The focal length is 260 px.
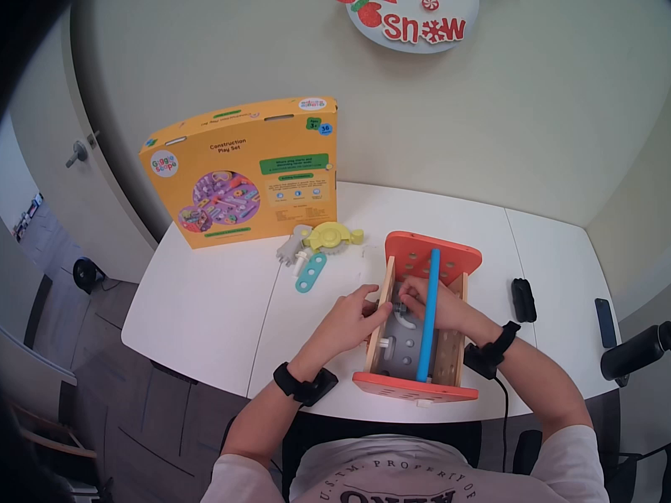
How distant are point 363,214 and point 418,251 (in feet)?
0.810

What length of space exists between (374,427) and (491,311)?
36.2cm

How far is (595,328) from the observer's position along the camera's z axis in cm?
43.6

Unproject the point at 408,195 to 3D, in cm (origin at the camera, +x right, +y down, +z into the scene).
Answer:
(18.7, -14.7, 64.0)

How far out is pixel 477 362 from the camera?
0.328m

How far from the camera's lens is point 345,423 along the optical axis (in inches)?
17.68

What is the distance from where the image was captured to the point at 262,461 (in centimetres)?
28.3

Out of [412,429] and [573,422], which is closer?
[573,422]

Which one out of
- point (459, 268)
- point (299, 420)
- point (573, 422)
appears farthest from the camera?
point (299, 420)

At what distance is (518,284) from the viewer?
19.67 inches

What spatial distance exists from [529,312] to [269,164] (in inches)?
25.51

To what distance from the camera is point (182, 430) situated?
87.8cm

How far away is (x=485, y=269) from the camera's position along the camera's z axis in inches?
21.97

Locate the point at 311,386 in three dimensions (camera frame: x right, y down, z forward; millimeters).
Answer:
(-41, 201, 348)

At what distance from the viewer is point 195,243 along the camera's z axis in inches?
23.91

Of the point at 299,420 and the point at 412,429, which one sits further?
the point at 299,420

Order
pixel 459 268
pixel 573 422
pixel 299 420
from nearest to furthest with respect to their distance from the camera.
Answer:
pixel 573 422, pixel 459 268, pixel 299 420

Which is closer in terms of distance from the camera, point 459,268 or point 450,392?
point 450,392

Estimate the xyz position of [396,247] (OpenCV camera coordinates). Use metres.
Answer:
(0.107, -0.006, 0.448)

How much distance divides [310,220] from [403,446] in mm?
531

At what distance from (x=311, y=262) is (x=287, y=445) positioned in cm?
45.9

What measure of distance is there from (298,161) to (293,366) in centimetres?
35.5

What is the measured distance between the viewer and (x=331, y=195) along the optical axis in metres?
0.549
